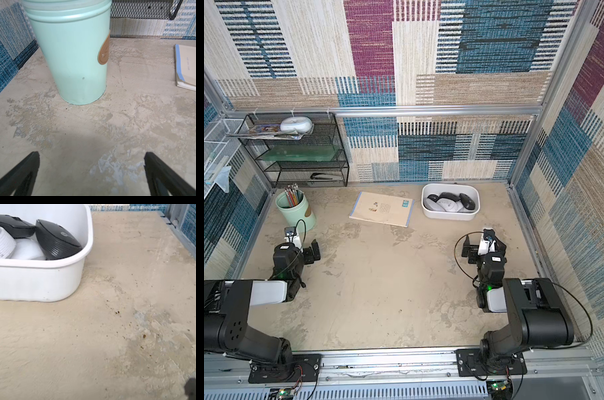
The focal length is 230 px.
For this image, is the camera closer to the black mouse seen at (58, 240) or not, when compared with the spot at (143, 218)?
Yes.

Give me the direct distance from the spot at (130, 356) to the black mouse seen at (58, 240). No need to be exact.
I get 15 cm.

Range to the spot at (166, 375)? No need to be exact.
Close to 24 cm.

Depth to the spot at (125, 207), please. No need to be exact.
It's about 51 cm away.

